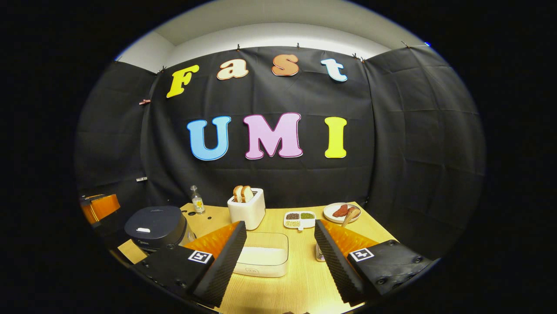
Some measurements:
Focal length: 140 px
distance from camera to the spoon at column 348, row 216 (cm): 36
depth of the spot at pixel column 348, row 199 (cm): 92
farther item, the white toaster at column 246, row 207 vs the small bottle at column 196, row 203: small bottle
